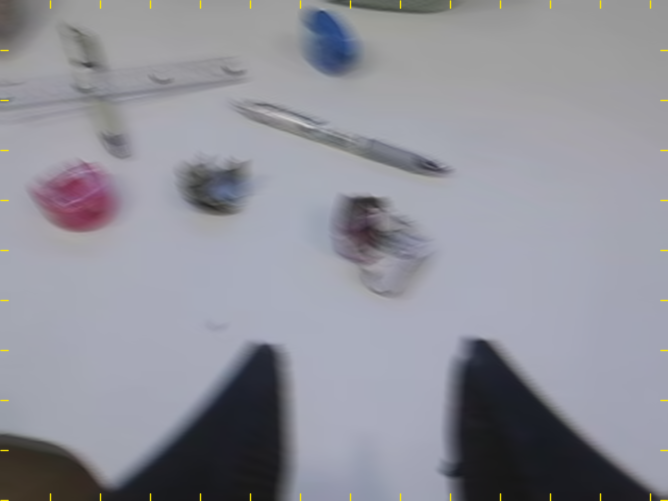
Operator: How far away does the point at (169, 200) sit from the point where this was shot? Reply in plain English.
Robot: Approximately 43.3 cm.
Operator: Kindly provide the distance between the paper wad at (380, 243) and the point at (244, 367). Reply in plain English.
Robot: They're about 28.9 cm apart.
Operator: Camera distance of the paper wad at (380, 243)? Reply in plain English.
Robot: The camera is 39.2 cm from the paper wad at (380, 243).
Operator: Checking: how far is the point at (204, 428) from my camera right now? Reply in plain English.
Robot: Approximately 9.0 cm.
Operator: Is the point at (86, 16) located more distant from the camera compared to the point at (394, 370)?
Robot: Yes.
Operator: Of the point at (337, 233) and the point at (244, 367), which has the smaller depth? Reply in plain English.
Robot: Should be the point at (244, 367).
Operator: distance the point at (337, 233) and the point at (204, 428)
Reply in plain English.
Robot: It's about 32.3 cm.
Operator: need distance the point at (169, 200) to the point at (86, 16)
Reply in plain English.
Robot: It comes to 20.4 cm.
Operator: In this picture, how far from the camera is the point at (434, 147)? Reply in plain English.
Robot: About 44.9 cm.
